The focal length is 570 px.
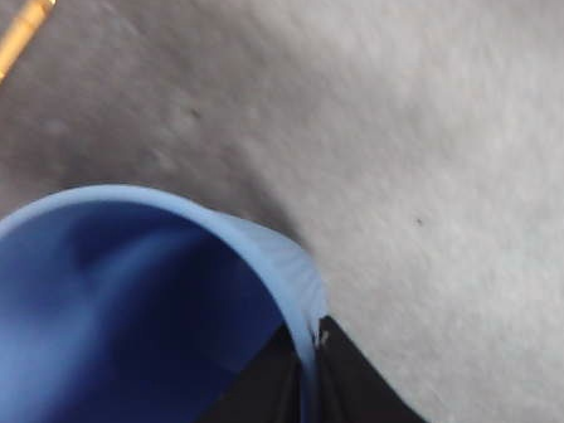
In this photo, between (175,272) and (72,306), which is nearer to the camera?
(72,306)

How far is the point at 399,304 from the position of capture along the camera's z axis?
238 millimetres

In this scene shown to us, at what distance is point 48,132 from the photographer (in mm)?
241

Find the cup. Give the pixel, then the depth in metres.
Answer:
[86,339], 0.152 metres

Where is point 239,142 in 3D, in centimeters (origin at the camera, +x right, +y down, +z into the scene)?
(-1.8, -2.9, 23.9)

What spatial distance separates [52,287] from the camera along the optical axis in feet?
0.452

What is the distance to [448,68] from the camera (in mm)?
237

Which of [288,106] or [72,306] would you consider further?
[288,106]

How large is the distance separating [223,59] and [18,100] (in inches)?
3.37

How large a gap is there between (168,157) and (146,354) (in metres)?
0.092

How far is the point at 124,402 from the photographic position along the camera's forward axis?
0.156 metres

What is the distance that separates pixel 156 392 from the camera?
0.550 feet

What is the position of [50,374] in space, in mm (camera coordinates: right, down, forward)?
(-54, 38, 138)

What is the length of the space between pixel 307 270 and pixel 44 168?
116 mm

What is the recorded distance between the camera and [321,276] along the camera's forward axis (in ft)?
0.783

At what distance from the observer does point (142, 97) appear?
24.0 centimetres

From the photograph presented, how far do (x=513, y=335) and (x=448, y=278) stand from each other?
0.117 ft

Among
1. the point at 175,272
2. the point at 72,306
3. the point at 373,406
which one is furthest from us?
the point at 175,272
